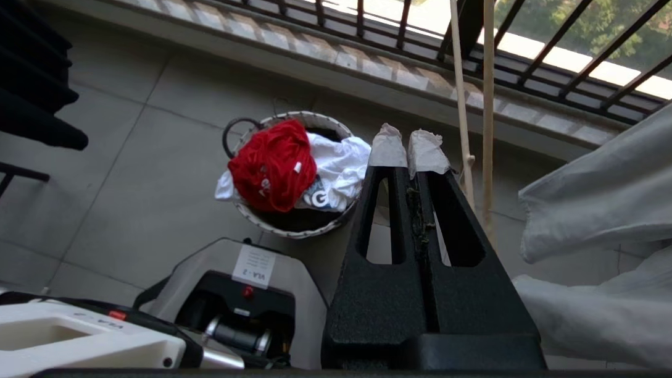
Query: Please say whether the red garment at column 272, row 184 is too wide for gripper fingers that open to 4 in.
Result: Yes.
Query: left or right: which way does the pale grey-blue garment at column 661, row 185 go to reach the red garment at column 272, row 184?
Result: left
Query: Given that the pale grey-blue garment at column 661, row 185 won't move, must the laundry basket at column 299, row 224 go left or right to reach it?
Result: right
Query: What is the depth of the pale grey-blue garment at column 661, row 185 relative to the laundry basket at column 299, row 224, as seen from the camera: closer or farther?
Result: closer
